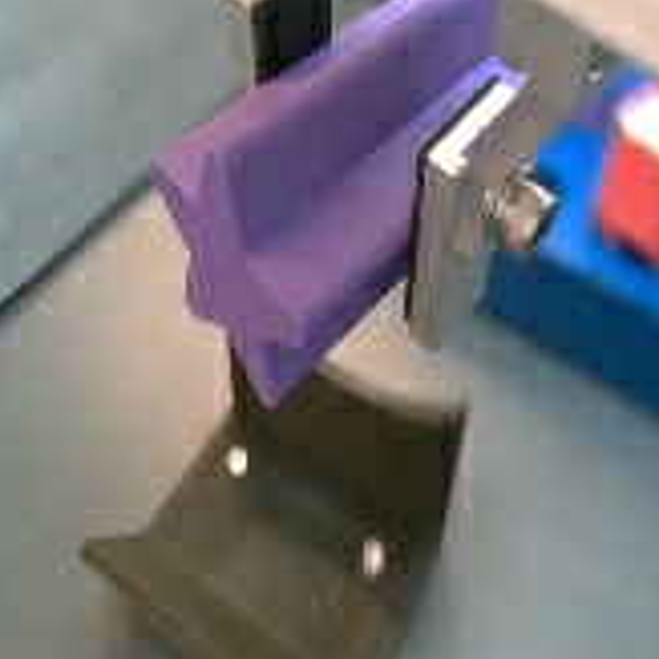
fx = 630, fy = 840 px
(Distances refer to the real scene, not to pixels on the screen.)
Distance between the spot at pixel 576,652 and the spot at pixel 208,232 please
=> 22.6cm.
Camera-to-spot at pixel 576,652 range?
=> 27.0cm.
Hey, which is nearer the camera, the spot at pixel 422,111 or the spot at pixel 82,313?
=> The spot at pixel 422,111.
